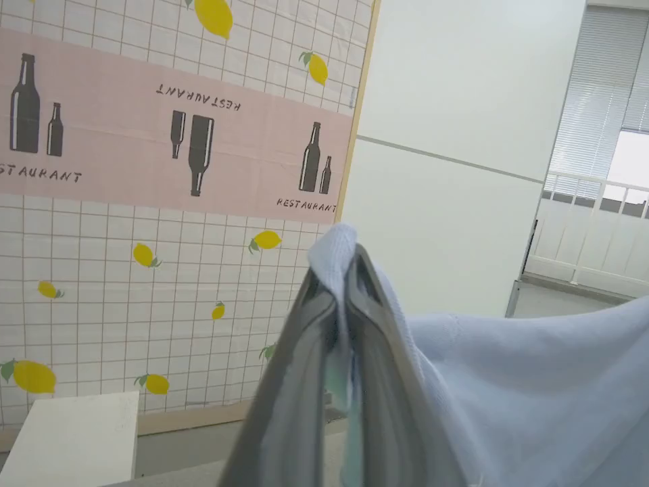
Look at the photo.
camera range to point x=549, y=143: 1.396 metres
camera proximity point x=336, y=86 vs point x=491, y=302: point x=336, y=86
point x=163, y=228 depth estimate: 0.750 metres
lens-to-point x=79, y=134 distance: 0.633 metres
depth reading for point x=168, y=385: 0.863 metres
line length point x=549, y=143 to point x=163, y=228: 1.555 metres
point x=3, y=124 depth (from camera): 0.577 metres
